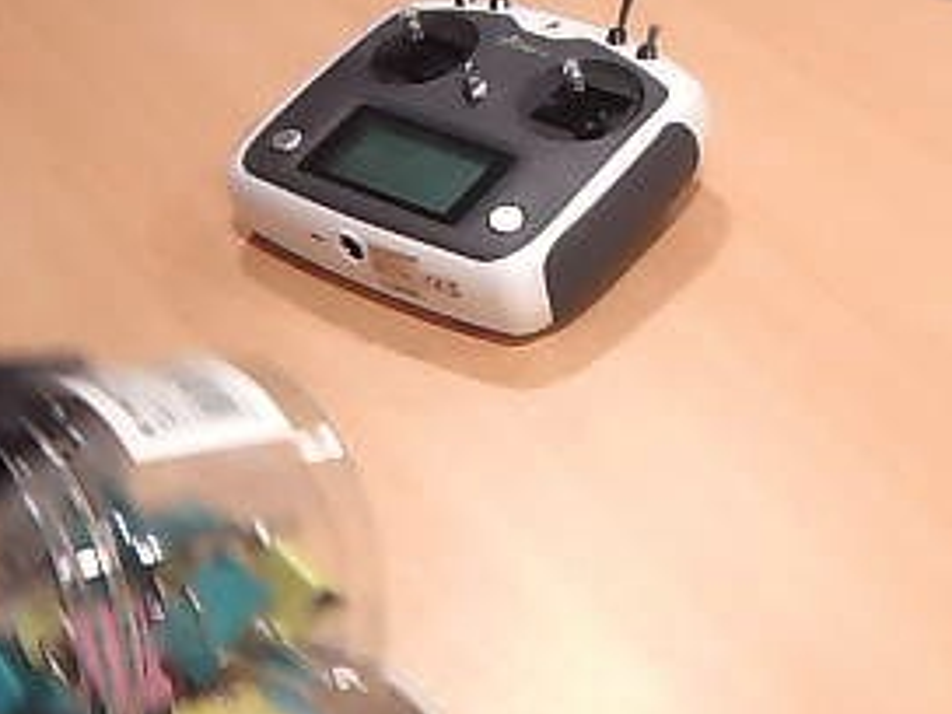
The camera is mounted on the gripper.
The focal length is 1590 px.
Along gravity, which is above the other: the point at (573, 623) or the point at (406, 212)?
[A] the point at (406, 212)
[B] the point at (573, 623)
[A]
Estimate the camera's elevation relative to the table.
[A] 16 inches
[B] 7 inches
[A]
